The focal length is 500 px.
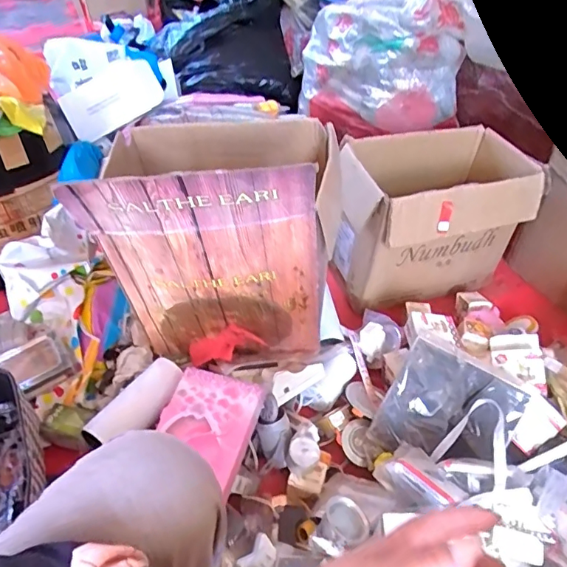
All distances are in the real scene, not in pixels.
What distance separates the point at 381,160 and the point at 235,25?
70.3 cm

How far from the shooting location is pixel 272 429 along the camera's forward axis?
817 mm

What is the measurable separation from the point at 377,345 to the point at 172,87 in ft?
3.258

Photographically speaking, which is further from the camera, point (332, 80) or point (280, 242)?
point (332, 80)

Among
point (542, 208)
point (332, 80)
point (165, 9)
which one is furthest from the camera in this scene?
point (165, 9)

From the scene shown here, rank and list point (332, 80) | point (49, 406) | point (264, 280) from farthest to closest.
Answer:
1. point (332, 80)
2. point (49, 406)
3. point (264, 280)

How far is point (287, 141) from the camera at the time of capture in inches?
32.08

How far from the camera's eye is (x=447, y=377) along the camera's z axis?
0.809m

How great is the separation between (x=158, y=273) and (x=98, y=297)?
0.343 metres

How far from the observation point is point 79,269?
3.483ft

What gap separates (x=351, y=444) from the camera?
862 mm

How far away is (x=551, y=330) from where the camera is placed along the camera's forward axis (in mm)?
1088

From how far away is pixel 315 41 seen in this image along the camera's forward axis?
1.300m

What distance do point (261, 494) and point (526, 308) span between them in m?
0.759

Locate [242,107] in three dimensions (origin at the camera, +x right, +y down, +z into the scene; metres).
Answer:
(-0.096, -0.412, 1.167)

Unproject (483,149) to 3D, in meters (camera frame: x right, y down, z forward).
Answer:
(0.466, -0.312, 1.164)

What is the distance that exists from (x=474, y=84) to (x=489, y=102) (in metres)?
0.085

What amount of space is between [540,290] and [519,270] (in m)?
0.067

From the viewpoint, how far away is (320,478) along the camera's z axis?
0.809 m

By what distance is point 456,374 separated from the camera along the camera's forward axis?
804 millimetres

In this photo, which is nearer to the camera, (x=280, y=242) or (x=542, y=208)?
(x=280, y=242)

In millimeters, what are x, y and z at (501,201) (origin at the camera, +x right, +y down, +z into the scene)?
(432, -163, 988)

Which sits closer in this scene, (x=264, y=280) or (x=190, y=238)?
(x=190, y=238)
